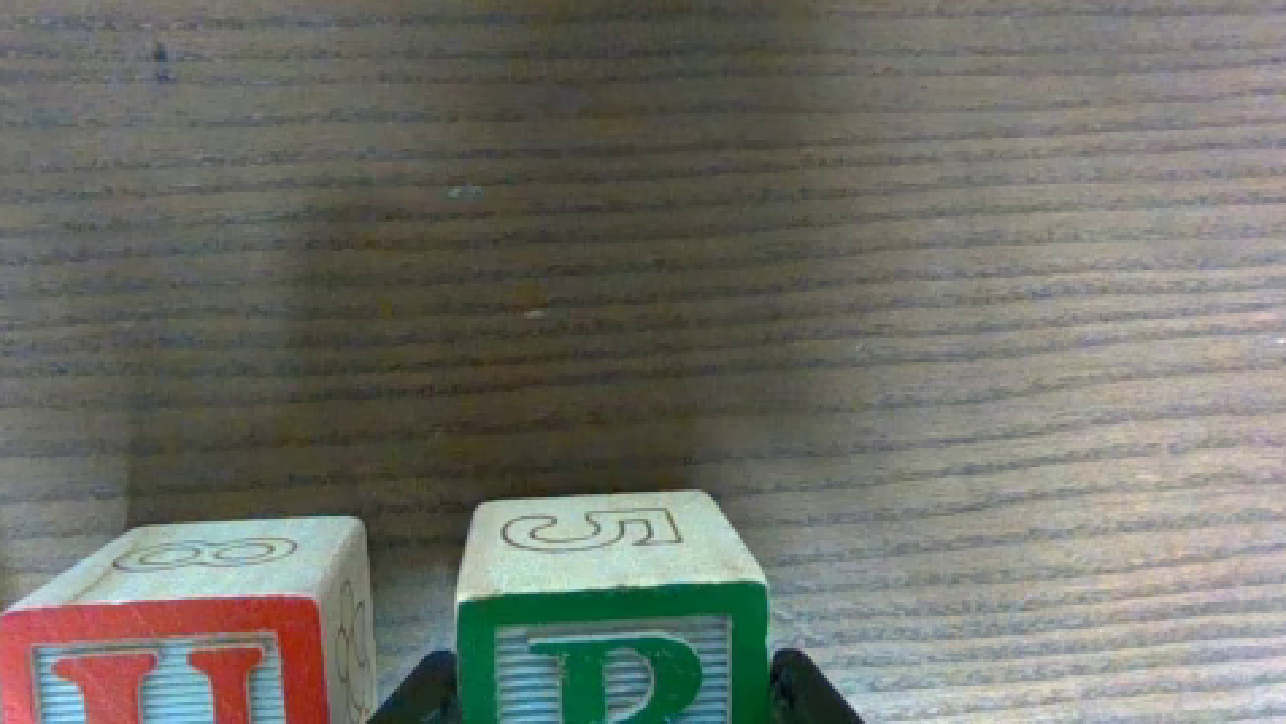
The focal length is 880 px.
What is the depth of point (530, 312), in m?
0.112
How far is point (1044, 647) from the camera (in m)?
0.126
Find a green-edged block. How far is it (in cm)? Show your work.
Pixel: (611, 582)
Opposite edges: (459, 679), (767, 663)
Size in pixels = √((767 − 459)² + (679 − 663)²) = 308 px
Physical size ≈ 2.8 cm
Distance = focal length × physical size ÷ size in pixels = 880 × 2.8 ÷ 308 = 8.0 cm
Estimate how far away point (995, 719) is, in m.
0.126
